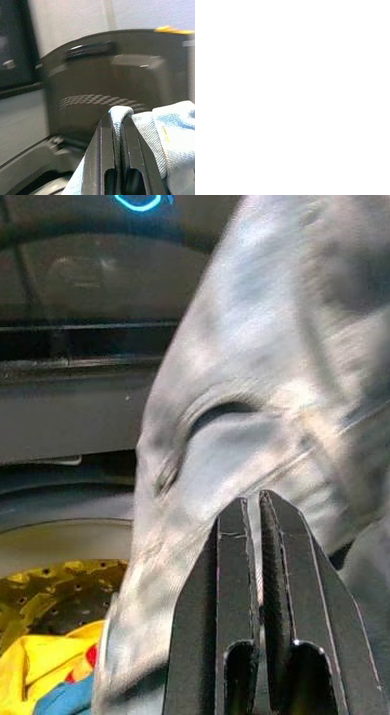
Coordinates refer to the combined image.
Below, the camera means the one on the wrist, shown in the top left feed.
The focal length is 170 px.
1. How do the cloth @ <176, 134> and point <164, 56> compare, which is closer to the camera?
The cloth @ <176, 134>.
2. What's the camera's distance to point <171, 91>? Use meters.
0.30 m.
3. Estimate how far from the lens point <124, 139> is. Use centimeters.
8 cm.
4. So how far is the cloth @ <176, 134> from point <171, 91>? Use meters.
0.23 m.
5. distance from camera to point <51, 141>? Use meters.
0.53 m.
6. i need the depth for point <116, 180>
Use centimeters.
7 cm.
